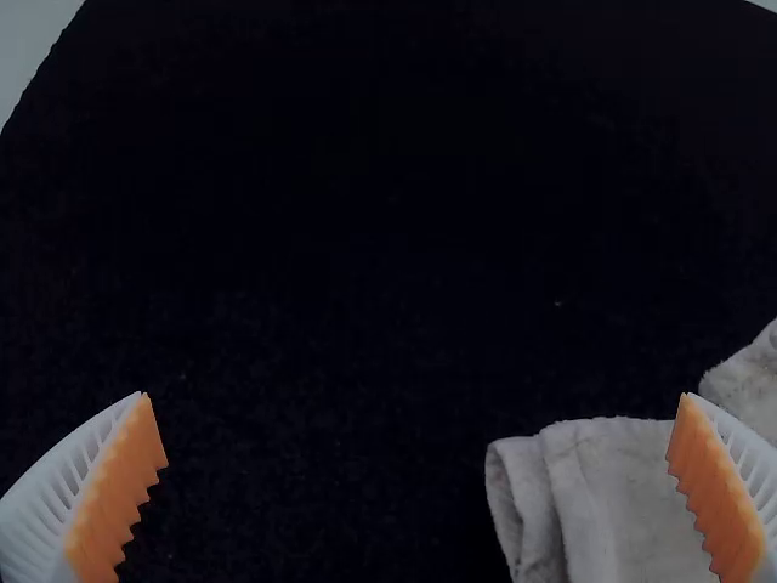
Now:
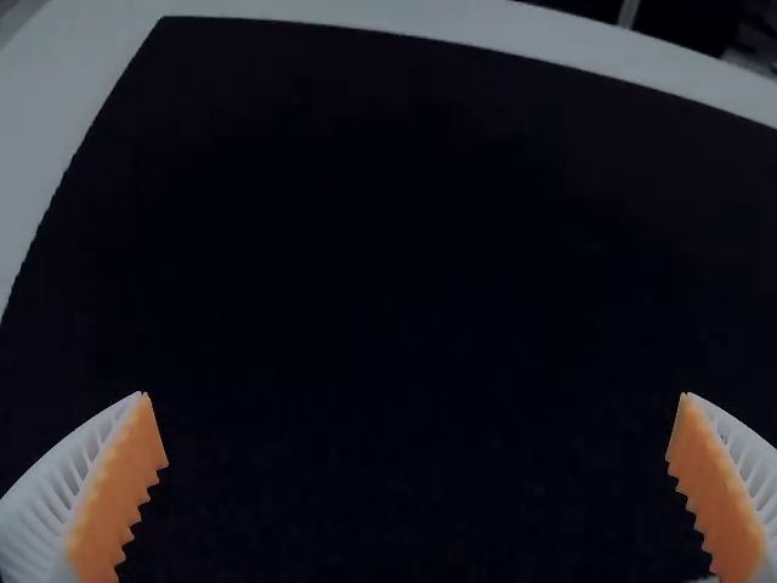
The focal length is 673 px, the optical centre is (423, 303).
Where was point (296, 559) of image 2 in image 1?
[280, 390]
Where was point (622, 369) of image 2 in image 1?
[639, 199]
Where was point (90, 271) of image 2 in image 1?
[71, 120]
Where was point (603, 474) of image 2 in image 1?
[627, 302]
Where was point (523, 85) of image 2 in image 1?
out of view
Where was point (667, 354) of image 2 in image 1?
[686, 189]
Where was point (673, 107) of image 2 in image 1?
out of view
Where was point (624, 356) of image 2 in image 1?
[641, 187]
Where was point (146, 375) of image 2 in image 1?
[122, 208]
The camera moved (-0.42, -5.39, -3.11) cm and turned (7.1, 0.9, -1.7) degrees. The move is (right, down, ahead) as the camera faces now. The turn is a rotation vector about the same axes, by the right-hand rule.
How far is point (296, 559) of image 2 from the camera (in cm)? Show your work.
Same point in image 1: (280, 390)
Lens distortion: too large to triangulate
Estimated depth ≈ 28.9 cm
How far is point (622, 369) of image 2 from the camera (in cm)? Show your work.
Same point in image 1: (639, 199)
Lens distortion: too large to triangulate
Estimated depth ≈ 41.9 cm
